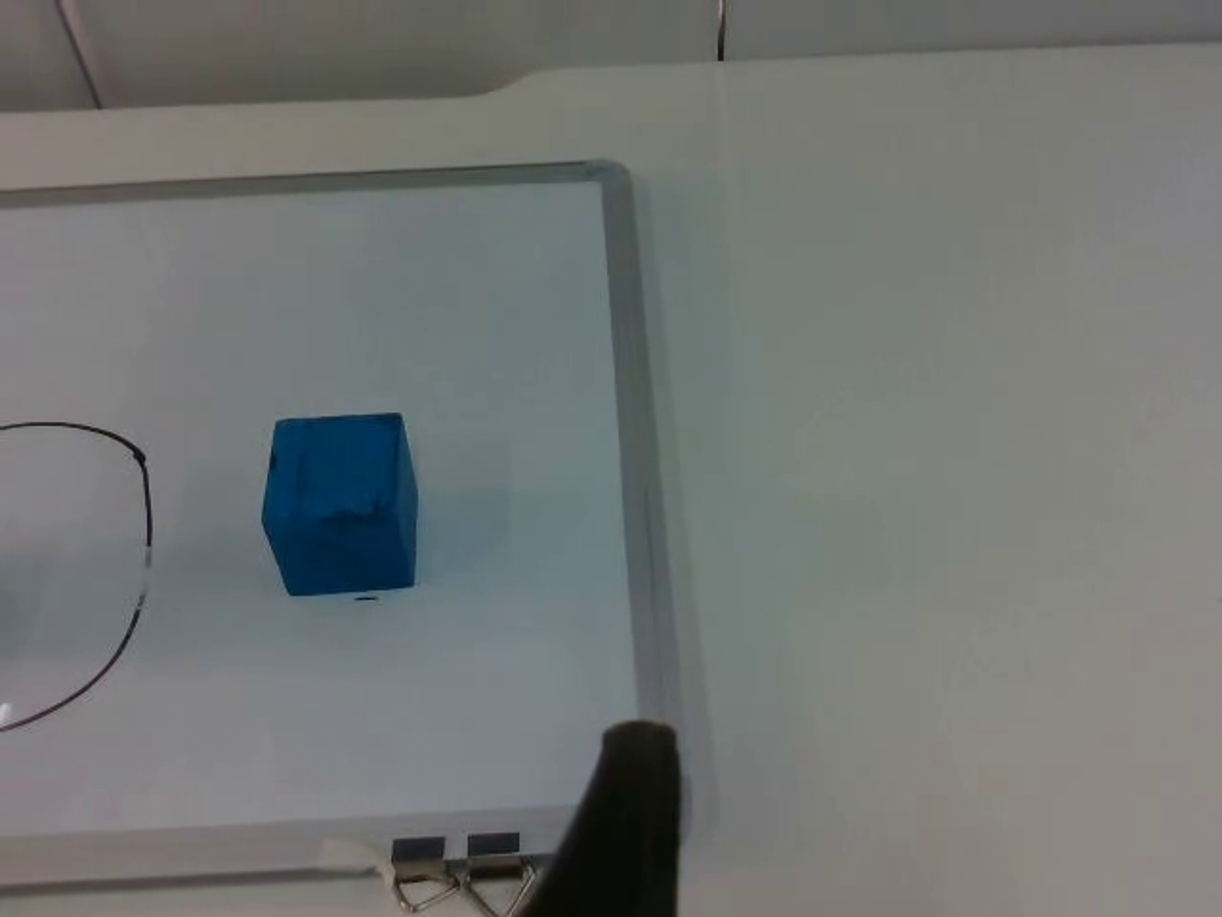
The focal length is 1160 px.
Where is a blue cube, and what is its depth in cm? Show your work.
Pixel: (340, 497)
Edges: (334, 416), (344, 591)
Size in the image = √((344 - 334)² + (591 - 416)²) = 175 px
Real size ≈ 6.7 cm
Depth = focal length × real size / size in the image = 1160 × 6.7 / 175 = 44.4 cm
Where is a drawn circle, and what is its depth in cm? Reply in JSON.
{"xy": [73, 505], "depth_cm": 48.9}
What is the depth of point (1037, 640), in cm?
43.7
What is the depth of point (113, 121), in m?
0.688
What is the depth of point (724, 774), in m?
0.406
